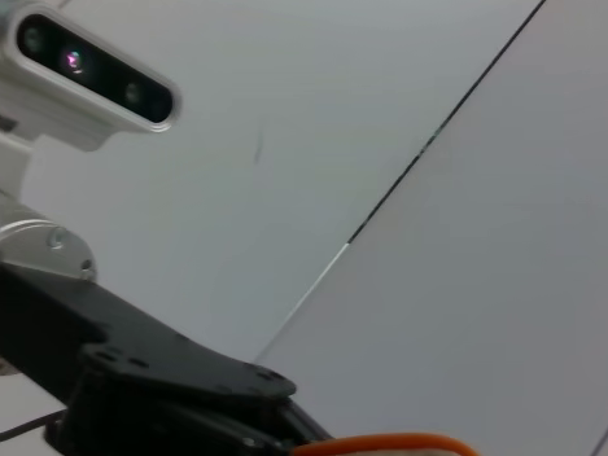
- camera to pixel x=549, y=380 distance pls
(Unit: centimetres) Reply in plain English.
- That's 64.7 centimetres.
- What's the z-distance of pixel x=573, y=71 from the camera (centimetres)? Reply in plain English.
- Close to 88.0 centimetres.
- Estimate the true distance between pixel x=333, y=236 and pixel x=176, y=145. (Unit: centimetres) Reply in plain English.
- Around 22.2 centimetres.
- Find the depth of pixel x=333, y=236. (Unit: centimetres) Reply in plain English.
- That's 92.3 centimetres.
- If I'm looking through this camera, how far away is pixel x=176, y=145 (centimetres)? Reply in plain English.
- 81.1 centimetres, roughly.
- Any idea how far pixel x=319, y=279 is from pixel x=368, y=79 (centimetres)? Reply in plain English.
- About 24.1 centimetres apart.
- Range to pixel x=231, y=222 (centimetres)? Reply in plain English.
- 85.6 centimetres from the camera.
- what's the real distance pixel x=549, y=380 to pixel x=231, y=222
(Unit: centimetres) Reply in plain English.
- About 37.4 centimetres, straight-line.
